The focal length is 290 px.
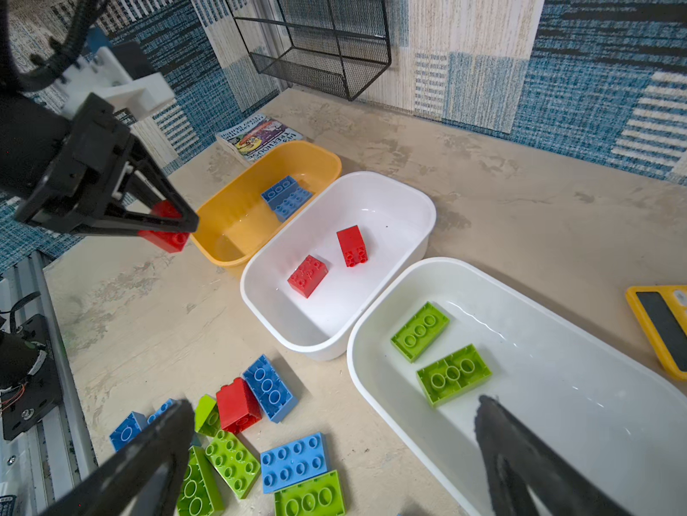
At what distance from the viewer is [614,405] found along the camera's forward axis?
0.843 feet

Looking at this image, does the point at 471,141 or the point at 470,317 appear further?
the point at 471,141

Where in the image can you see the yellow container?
(239, 259)

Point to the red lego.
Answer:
(163,237)

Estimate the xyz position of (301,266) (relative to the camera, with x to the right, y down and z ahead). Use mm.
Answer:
(-59, 11, 404)

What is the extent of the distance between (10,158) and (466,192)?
477mm

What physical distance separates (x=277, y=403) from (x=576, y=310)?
0.34m

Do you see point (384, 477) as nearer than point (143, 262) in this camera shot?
Yes

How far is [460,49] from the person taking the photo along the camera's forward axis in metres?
0.48

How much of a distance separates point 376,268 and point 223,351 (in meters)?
0.23

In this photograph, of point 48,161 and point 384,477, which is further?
point 384,477

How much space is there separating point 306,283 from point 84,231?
23.9cm

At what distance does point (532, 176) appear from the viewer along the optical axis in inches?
17.27

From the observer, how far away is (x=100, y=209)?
0.18m

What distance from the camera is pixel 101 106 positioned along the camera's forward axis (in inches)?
6.98

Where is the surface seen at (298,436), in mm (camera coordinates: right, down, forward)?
(-48, 177, 309)

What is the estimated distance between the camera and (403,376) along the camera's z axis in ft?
1.05

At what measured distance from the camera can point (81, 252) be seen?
1.898 ft

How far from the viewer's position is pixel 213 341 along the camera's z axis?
39.5cm
